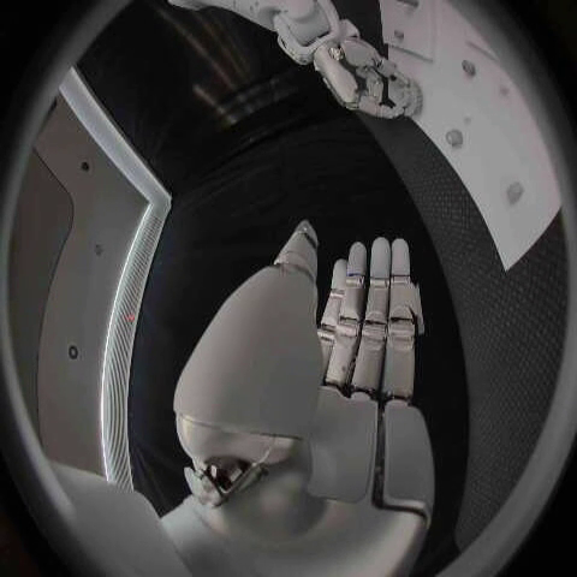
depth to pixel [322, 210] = 607 mm
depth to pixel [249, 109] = 880 mm
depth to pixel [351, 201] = 566 mm
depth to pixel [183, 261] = 933 mm
